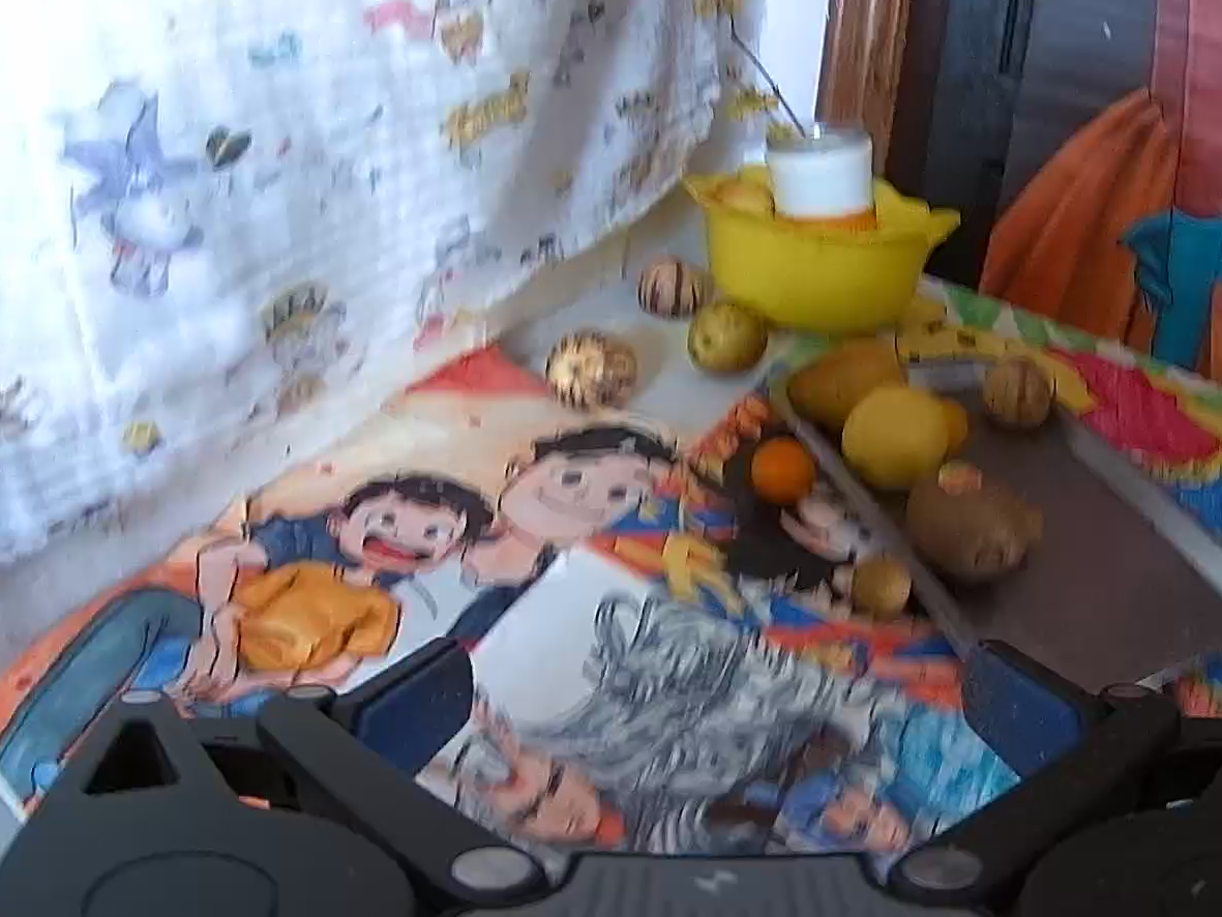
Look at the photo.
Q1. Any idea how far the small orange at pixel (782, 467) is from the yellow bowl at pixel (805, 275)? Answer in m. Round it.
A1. 0.21 metres

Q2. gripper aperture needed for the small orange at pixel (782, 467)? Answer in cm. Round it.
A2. 3 centimetres

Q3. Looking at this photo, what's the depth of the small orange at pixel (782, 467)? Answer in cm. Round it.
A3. 39 centimetres

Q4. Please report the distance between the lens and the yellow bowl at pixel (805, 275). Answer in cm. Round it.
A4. 55 centimetres

